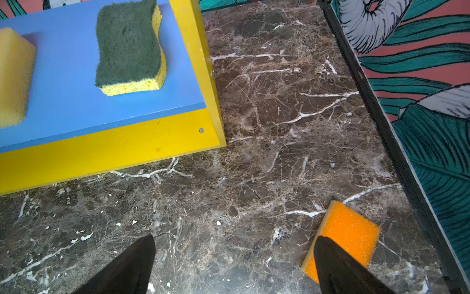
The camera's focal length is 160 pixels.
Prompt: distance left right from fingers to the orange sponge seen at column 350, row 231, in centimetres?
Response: 18 centimetres right.

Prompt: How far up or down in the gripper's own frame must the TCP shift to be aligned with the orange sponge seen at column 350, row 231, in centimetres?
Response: 12 centimetres down.

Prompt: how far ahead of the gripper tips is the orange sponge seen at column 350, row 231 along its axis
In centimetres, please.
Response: ~11 centimetres.

